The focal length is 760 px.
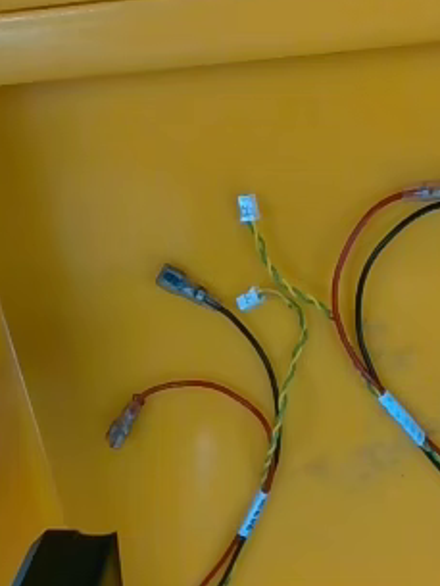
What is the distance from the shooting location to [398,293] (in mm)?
242

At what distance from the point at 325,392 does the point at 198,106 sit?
108 millimetres

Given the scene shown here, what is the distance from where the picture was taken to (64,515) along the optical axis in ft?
1.049

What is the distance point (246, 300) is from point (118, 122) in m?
0.071

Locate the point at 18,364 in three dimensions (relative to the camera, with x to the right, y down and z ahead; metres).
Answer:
(-0.072, 0.024, 0.286)

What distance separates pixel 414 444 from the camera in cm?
27.0

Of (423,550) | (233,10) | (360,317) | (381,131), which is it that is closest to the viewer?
(233,10)

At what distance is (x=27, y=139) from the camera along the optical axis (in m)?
0.241

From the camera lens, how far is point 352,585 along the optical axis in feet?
1.012

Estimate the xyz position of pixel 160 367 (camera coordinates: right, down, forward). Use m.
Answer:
(-0.020, 0.025, 0.274)

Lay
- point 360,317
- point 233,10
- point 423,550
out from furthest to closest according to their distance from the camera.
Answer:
point 423,550, point 360,317, point 233,10

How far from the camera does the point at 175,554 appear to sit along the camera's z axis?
0.318 metres

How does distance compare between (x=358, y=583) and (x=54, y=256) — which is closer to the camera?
(x=54, y=256)

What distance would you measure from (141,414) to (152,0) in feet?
0.564

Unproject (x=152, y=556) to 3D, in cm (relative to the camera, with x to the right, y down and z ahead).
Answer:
(-2.6, 10.3, 32.1)

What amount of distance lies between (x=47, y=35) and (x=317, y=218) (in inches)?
4.21

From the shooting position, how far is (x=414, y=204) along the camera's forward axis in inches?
8.88

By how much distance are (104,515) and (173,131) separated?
163mm

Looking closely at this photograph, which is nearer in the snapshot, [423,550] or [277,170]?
[277,170]

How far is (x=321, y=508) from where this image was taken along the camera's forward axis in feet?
0.958

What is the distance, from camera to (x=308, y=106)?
0.217 metres

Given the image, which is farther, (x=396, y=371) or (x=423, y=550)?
(x=423, y=550)

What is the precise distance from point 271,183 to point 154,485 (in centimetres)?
13.3
